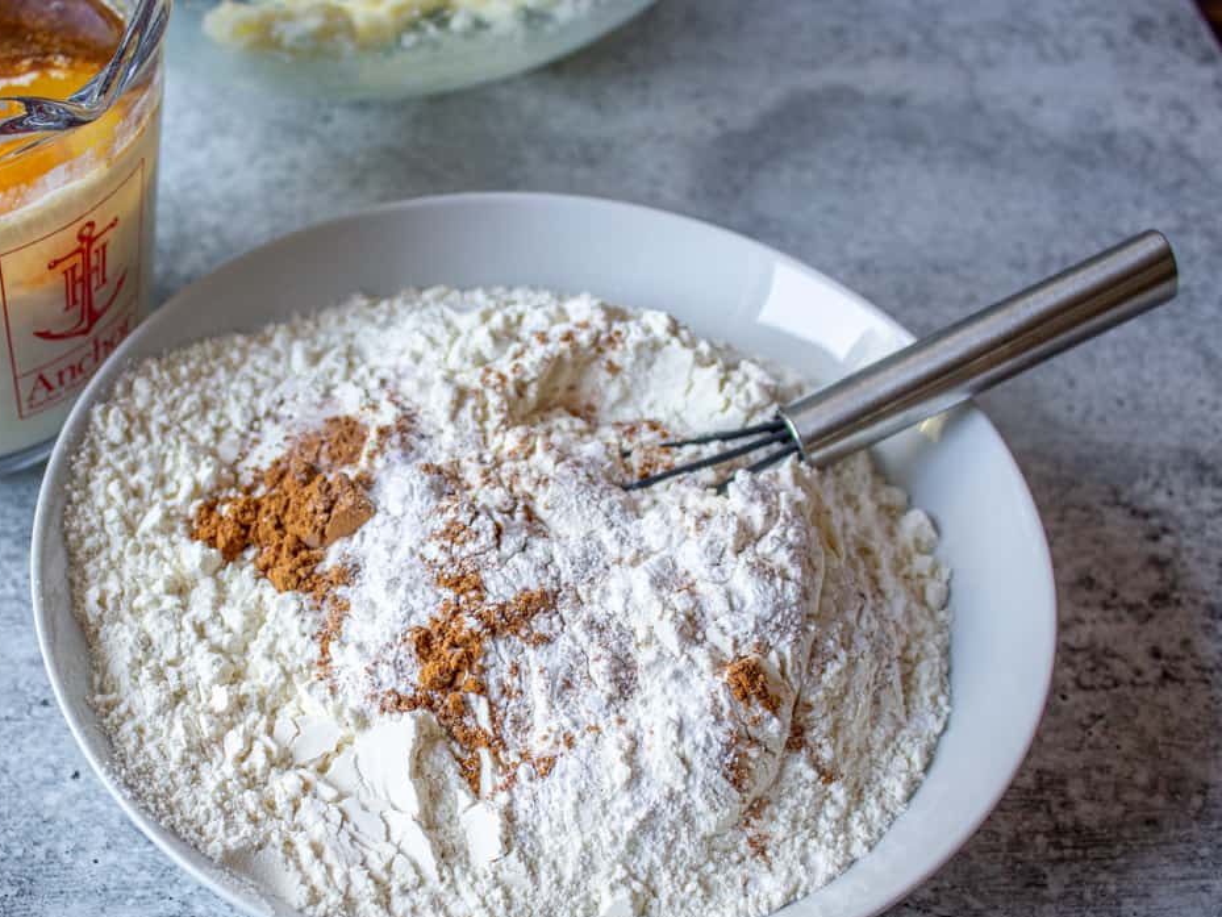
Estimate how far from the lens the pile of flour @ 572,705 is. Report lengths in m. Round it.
0.47 m, roughly.
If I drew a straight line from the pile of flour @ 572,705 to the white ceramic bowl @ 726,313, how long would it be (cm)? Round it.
Around 14 cm.
